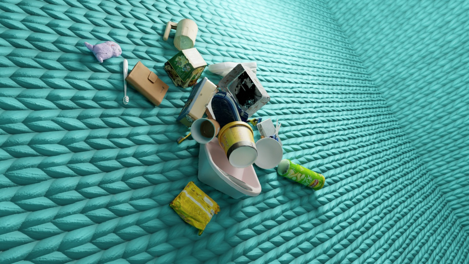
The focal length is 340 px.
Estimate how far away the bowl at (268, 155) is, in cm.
128.2
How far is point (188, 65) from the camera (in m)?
1.158
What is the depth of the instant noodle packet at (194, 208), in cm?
96.9
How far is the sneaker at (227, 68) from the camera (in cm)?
140.9
